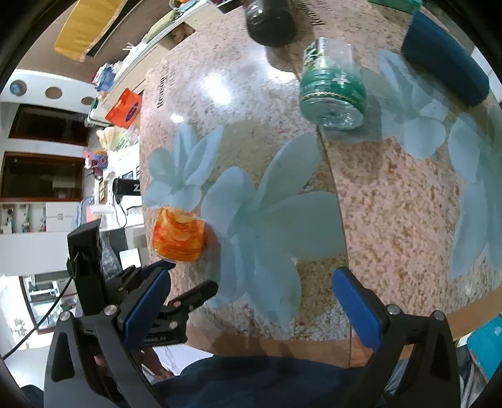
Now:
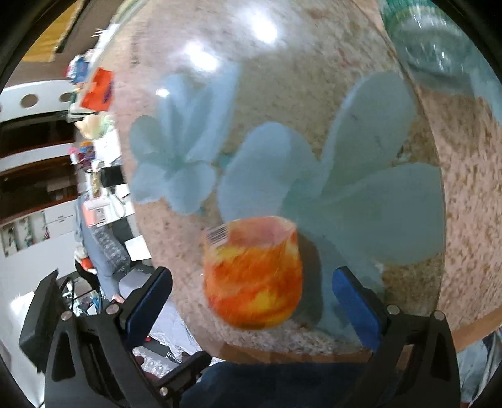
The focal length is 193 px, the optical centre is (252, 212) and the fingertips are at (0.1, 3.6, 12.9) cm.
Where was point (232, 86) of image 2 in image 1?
[218, 141]
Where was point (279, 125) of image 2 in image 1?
[238, 168]
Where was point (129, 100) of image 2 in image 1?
[152, 132]
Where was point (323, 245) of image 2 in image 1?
[256, 243]
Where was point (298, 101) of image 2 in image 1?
[250, 155]
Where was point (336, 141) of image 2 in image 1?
[267, 179]
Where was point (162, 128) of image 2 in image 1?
[173, 160]
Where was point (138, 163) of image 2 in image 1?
[152, 180]
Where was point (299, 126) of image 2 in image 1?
[249, 170]
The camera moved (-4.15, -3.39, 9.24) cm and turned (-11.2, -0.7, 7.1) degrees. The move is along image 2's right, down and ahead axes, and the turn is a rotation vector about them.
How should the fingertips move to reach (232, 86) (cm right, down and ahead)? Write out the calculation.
Same point in image 1: (218, 141)
Lens distortion: large, but it has little effect on this depth
Corrected for the turn = (218, 141) rotated by (11.2, 0.7, -7.1) degrees = (205, 100)
Shift in x = 205 − 232 = -27 px
Pixels from centre = 205 − 252 = -47 px
Depth = (focal length × move right − pixels from centre × move ahead) ÷ shift = (193 × (-4.15) − (-47) × 9.24) ÷ (-27) = (-800.95 − (-434.28)) ÷ (-27) = -366.67 ÷ (-27) = 13.6 cm
Right of the camera ≈ -1.7 cm
Down from the camera ≈ -10.6 cm
From the fingertips = (right, down, depth) − fingertips = (-1.7, -10.6, 13.6) − (0.1, 3.6, 12.9) = (-1.8, -14.2, 0.7) cm
Between the fingers? no
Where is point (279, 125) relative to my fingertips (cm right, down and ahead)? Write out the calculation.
Same point in image 1: (238, 168)
Lens distortion: small
Corrected for the turn = (238, 168) rotated by (11.2, 0.7, -7.1) degrees = (231, 128)
Shift in x = 231 − 279 = -48 px
Pixels from centre = 231 − 252 = -21 px
Depth = (focal length × move right − pixels from centre × move ahead) ÷ shift = (193 × (-4.15) − (-21) × 9.24) ÷ (-48) = (-800.95 − (-194.04)) ÷ (-48) = -606.91 ÷ (-48) = 12.6 cm
Right of the camera ≈ 1.9 cm
Down from the camera ≈ -6.2 cm
From the fingertips = (right, down, depth) − fingertips = (1.9, -6.2, 12.6) − (0.1, 3.6, 12.9) = (1.8, -9.8, -0.3) cm
Between the fingers? no
